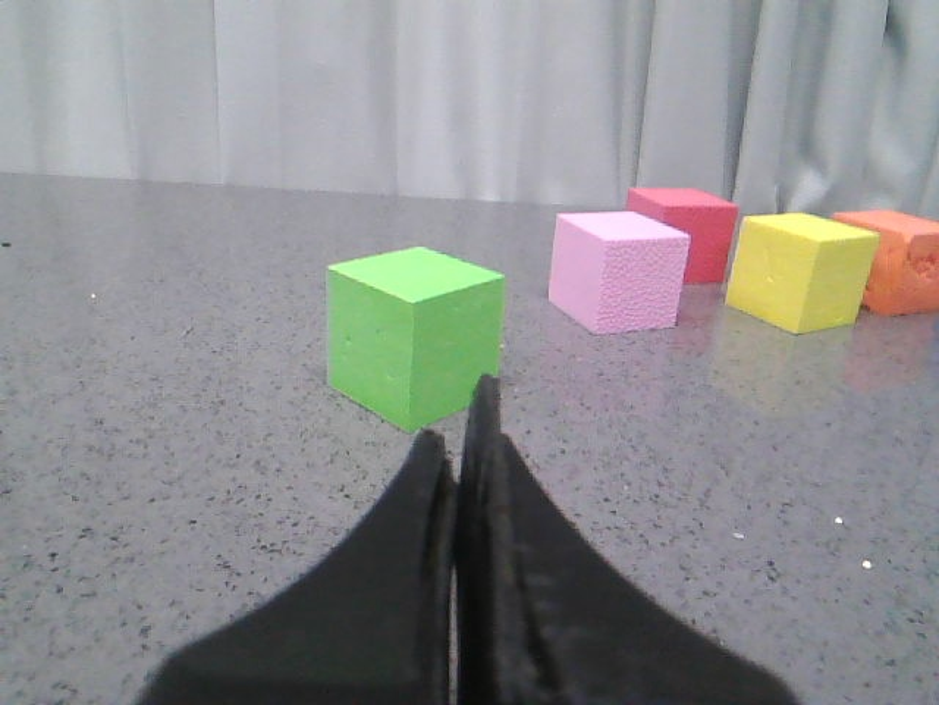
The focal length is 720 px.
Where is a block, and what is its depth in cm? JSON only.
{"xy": [415, 315], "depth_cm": 30.0}
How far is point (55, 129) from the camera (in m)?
0.755
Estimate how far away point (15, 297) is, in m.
0.439
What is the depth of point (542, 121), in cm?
75.5
